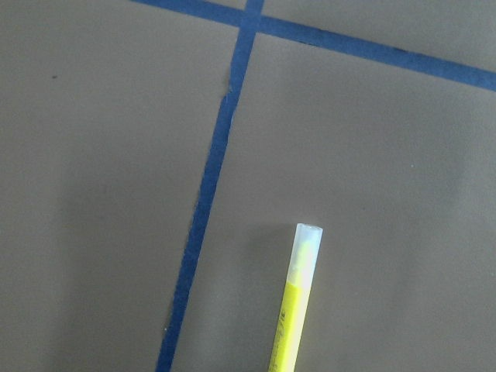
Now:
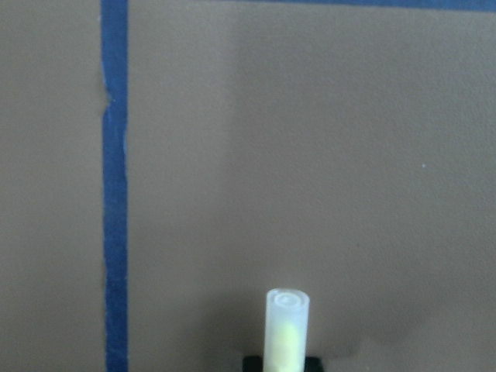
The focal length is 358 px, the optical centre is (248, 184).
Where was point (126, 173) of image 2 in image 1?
[228, 137]
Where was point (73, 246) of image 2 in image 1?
[181, 177]
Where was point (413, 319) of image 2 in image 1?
[390, 264]
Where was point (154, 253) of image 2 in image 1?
[233, 191]
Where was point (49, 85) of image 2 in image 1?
[193, 73]
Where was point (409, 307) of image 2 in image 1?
[388, 255]
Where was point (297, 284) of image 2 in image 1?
[320, 228]
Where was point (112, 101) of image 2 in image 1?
[231, 90]
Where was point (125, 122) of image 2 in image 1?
[236, 105]
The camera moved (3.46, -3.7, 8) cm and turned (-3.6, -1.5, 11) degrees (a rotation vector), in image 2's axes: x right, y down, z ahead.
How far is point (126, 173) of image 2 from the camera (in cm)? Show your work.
Match in image 1: (228, 137)
Lens distortion: small
Without the rotation = (228, 137) rotated by (3.6, 1.5, -11) degrees = (226, 118)
Shift in x = 226 − 126 = 100 px
Pixels from centre = 226 − 248 = -22 px
Depth = (focal length × move right − pixels from centre × move ahead) / shift = (358 × 3.46 − (-22) × 8) / 100 = (1238.68 − (-176)) / 100 = 1414.68 / 100 = 14.1 cm
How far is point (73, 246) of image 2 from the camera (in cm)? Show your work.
Match in image 1: (181, 177)
Lens distortion: small
Without the rotation = (181, 177) rotated by (3.6, 1.5, -11) degrees = (188, 167)
Shift in x = 188 − 73 = 115 px
Pixels from centre = 188 − 248 = -60 px
Depth = (focal length × move right − pixels from centre × move ahead) / shift = (358 × 3.46 − (-60) × 8) / 115 = (1238.68 − (-480)) / 115 = 1718.68 / 115 = 14.9 cm
